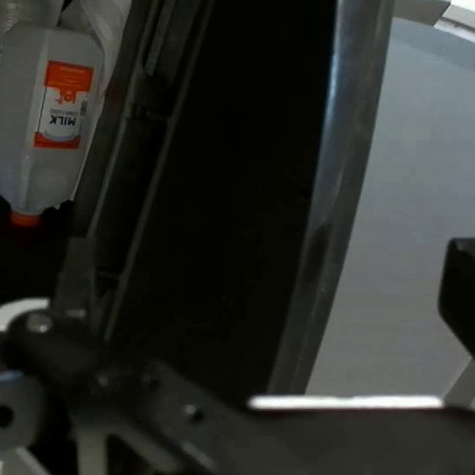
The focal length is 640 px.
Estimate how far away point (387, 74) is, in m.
0.431
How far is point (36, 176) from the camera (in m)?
0.786
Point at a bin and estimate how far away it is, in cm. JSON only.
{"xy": [206, 221], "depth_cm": 38.0}
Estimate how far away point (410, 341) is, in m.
0.479
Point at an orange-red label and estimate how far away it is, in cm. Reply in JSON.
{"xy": [66, 77], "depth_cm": 75.2}
